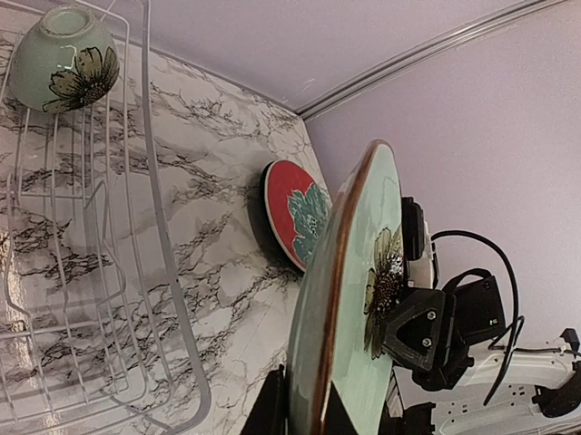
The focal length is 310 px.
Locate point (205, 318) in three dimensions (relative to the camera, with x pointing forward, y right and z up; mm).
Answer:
(330, -104, -109)

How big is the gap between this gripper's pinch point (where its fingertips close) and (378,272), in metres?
0.109

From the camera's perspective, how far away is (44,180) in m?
0.217

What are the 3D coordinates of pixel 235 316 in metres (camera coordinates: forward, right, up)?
(0.368, -0.076, -0.117)

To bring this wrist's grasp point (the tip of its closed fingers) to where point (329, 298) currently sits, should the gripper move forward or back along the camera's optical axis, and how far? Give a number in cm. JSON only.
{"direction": "back", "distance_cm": 2.0}

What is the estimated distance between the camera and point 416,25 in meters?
0.543

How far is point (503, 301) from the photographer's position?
57.3 centimetres

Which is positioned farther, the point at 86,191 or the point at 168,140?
the point at 168,140

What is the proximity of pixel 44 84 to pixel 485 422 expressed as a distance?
0.709 m

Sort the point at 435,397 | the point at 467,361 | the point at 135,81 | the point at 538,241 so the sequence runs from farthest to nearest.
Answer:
the point at 435,397 → the point at 538,241 → the point at 135,81 → the point at 467,361

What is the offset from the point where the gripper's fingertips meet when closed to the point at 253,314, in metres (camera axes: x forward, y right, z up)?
(0.303, -0.058, -0.069)

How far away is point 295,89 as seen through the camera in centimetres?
69.3

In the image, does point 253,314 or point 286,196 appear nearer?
point 253,314

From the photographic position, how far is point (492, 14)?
1.688ft

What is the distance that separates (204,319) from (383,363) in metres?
0.208

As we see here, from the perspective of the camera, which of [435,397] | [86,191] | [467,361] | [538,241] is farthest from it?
[435,397]

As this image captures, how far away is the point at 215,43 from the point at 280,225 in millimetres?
337

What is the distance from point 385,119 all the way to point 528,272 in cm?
49.9

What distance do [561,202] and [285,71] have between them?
675mm

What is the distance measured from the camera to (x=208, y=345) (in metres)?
0.317

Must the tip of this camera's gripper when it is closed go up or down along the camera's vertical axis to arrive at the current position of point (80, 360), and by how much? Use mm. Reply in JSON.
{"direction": "down", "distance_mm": 63}

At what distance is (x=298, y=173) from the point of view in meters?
0.571

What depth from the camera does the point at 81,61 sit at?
19.3cm

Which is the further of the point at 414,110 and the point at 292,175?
the point at 414,110

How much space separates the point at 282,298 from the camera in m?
0.459

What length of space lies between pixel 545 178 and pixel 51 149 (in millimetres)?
838

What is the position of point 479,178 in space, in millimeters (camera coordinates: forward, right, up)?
(598, 410, 99)
